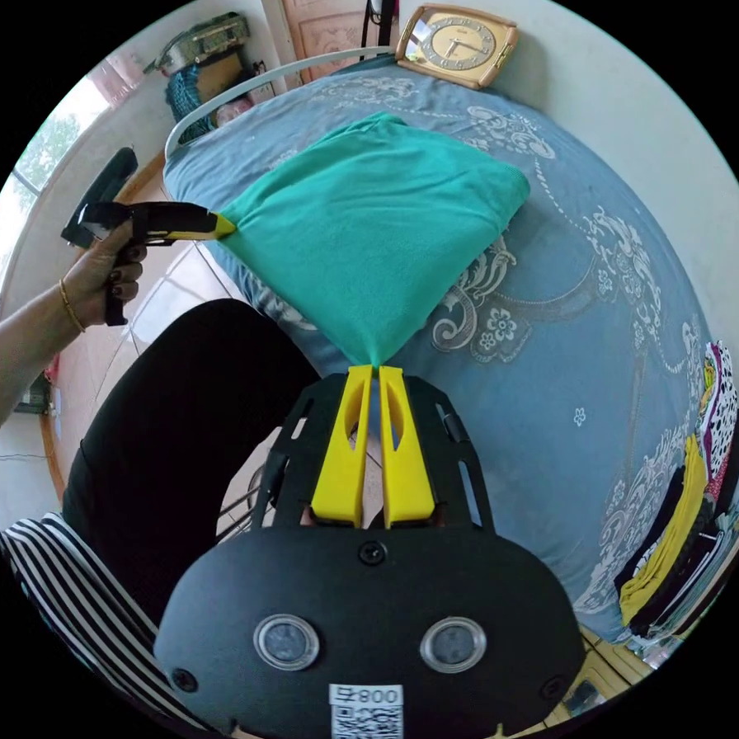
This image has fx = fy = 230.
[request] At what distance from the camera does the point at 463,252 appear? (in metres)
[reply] 0.214 metres.
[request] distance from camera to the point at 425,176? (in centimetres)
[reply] 22.2 centimetres.
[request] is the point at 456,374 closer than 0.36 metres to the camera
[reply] Yes.
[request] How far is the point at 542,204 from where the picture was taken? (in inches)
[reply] 10.2 inches.
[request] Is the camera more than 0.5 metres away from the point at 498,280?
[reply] No.
